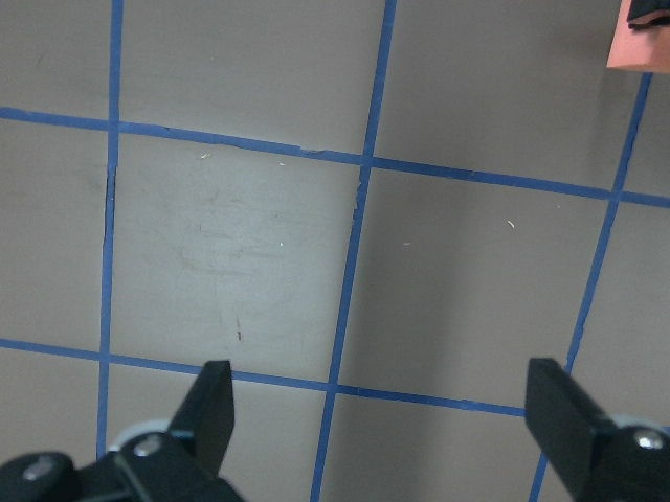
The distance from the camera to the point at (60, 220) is 47.9 centimetres.
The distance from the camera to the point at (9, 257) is 48.8 centimetres.
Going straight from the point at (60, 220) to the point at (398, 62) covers 35.8 centimetres.
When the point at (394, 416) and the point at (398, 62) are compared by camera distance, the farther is the point at (394, 416).
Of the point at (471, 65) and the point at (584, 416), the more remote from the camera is the point at (471, 65).
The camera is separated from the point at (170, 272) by 49.0 centimetres.
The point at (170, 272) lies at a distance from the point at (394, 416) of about 27.8 centimetres.
